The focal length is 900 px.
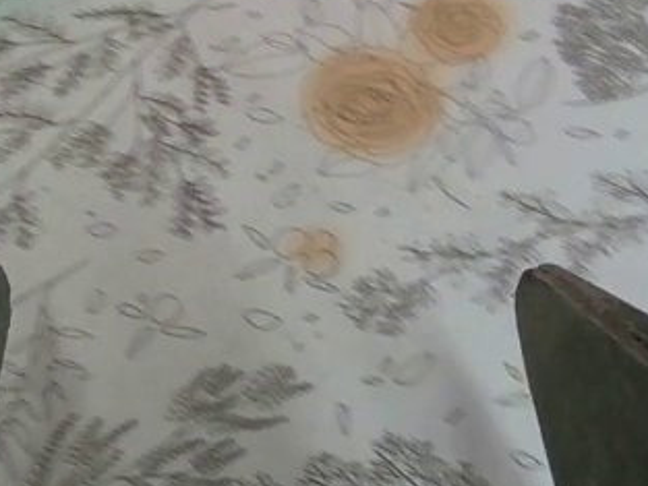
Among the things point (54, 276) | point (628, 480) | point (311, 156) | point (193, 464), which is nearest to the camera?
point (628, 480)

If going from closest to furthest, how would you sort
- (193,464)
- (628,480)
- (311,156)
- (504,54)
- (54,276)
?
(628,480)
(193,464)
(54,276)
(311,156)
(504,54)

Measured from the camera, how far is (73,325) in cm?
22.0

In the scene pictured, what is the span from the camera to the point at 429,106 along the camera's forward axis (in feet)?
0.846

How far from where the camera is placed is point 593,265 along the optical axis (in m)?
0.235

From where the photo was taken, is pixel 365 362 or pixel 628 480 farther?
pixel 365 362

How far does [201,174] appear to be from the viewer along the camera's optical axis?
0.243m

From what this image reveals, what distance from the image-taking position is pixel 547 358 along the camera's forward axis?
0.455 ft

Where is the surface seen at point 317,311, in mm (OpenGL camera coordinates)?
(-2, -17, -225)

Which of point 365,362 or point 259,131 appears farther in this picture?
point 259,131

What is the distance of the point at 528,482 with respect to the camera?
208mm

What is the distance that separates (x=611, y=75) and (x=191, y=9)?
0.128 m

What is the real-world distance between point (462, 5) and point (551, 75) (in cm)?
3.6

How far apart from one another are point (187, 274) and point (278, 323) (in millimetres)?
27

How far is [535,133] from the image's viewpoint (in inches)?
10.02

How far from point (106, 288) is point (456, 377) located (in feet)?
0.292

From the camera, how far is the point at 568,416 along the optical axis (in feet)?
0.425

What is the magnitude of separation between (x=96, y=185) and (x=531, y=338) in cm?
13.6

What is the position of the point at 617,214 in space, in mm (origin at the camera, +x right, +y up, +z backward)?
(78, 8, -243)

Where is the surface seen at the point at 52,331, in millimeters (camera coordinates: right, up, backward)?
(-67, -22, -219)

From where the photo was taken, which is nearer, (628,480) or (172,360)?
(628,480)

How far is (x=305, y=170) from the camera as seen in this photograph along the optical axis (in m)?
0.245

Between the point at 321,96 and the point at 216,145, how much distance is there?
3.5 cm
